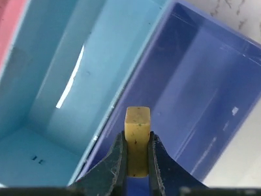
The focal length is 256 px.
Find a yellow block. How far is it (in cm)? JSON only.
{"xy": [137, 137], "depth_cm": 12.8}
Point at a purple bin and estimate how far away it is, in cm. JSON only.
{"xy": [214, 97], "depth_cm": 21.8}
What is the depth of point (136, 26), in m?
0.212
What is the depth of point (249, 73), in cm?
17.6
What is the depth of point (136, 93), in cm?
22.5
